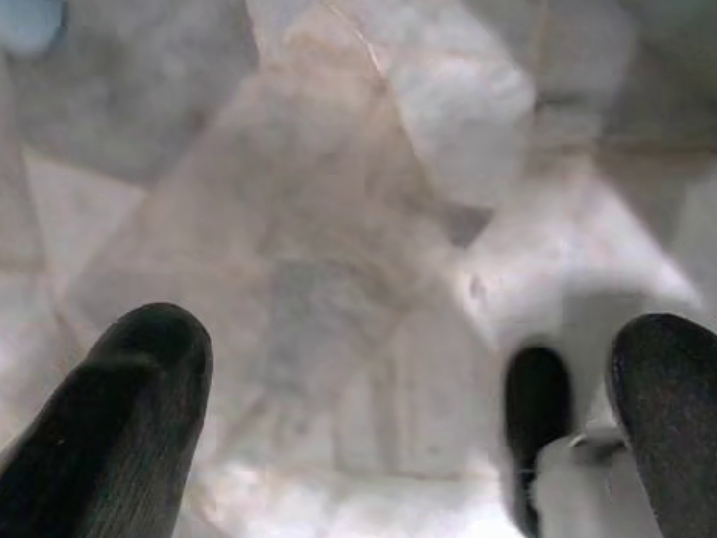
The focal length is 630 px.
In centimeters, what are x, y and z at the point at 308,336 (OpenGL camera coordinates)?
(-5.5, -7.5, -69.0)

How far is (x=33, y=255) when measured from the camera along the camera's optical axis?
2.474 ft

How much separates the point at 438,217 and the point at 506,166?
0.09 meters

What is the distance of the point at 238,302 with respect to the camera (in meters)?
0.70

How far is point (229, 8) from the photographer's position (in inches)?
29.11

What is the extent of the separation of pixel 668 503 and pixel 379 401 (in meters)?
0.60

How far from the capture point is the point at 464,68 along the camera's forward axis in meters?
0.69

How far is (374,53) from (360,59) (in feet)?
0.06

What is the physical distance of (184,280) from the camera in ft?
2.35

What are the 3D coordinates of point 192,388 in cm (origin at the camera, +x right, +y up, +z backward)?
(-2.5, -1.8, -9.3)

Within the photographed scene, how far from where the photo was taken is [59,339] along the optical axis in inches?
29.12

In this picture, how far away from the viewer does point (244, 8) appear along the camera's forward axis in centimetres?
73.6

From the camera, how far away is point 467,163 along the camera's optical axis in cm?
68.2

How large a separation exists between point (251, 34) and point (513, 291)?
41.3 cm

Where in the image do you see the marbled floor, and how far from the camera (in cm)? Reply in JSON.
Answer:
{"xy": [334, 235], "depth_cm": 69.6}
